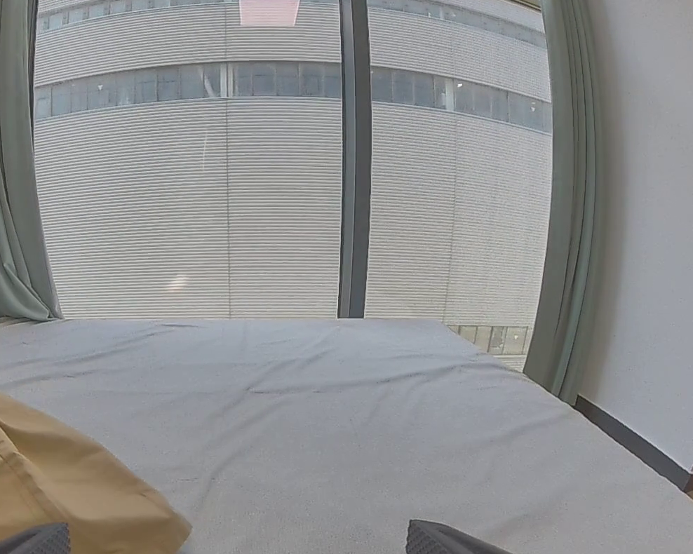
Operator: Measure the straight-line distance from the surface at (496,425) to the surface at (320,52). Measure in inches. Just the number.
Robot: 60.5
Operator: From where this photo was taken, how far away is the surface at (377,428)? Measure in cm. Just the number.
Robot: 65.8
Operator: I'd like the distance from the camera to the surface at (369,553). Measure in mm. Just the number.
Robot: 357
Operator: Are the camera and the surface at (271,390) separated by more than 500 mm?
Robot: yes
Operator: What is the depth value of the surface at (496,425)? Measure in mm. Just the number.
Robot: 710
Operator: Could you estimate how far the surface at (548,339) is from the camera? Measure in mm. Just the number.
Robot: 1630
